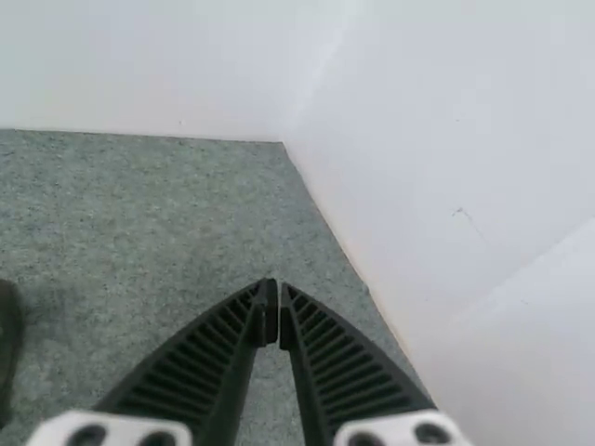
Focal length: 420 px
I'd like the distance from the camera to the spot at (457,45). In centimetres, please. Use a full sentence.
From the viewpoint of this photo, the spot at (457,45) is 45.8 centimetres away.
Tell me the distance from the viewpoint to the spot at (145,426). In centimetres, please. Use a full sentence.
In camera coordinates, the spot at (145,426) has a depth of 7.2 centimetres.
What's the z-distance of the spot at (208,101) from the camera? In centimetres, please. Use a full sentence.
Relative to the camera, the spot at (208,101) sits at a depth of 58.4 centimetres.
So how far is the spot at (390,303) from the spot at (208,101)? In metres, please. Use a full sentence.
The actual distance between the spot at (390,303) and the spot at (208,101) is close to 0.377 metres.
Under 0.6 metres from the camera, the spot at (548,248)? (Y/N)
Y.
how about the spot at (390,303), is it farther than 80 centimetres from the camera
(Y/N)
N.
